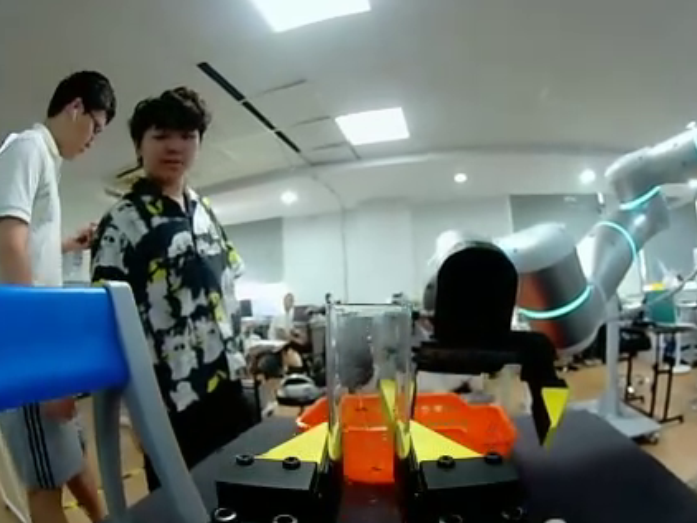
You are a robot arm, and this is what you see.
### I'm checking: the spot at (78, 348) further than 1 foot from the camera? Yes or no?
no

### I'm checking: the spot at (299, 63) further than 3 feet from the camera? Yes or no?
yes

### I'm checking: the spot at (334, 7) further than 2 feet from the camera? Yes or no?
yes

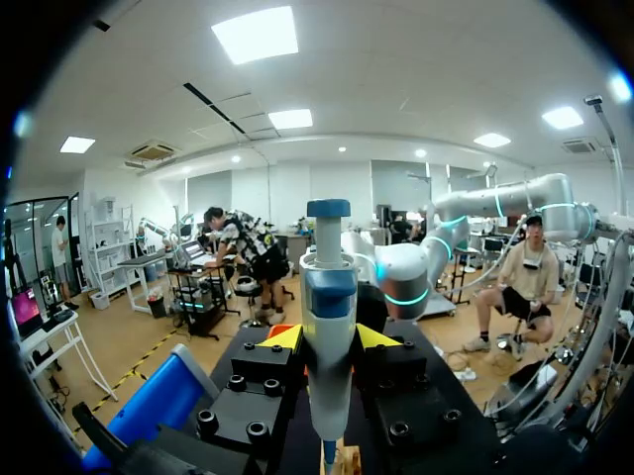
### I'm checking: the spot at (386, 75) further than 2.1 feet from the camera? Yes or no?
yes

### I'm checking: the pipette near (327, 375) further than 0.5 feet from the camera? Yes or no?
no

### I'm checking: the spot at (344, 92) further than 4 feet from the camera? Yes or no?
yes

